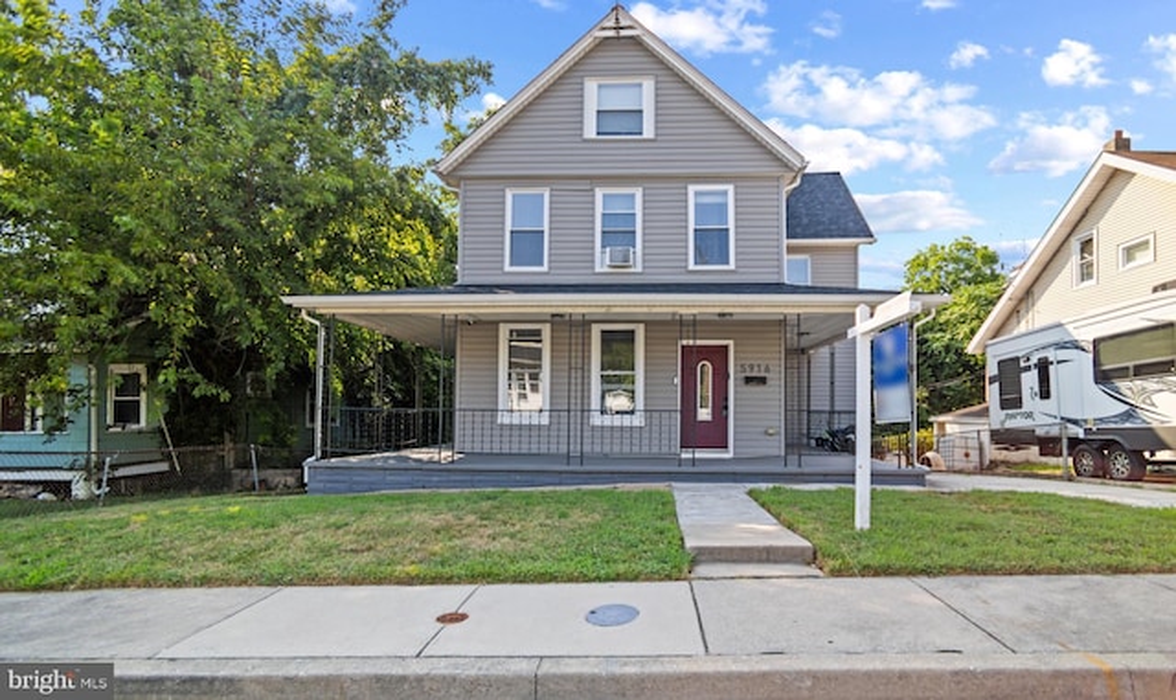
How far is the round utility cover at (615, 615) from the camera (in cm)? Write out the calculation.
Edges: (585, 615), (639, 615)
Real span ≈ 35.2 cm
Apparent span = 639 − 585 = 54 px
Focal length ≈ 690 px
Distance = focal length × real span / apparent span = 690 × 35.2 / 54 = 449.8 cm
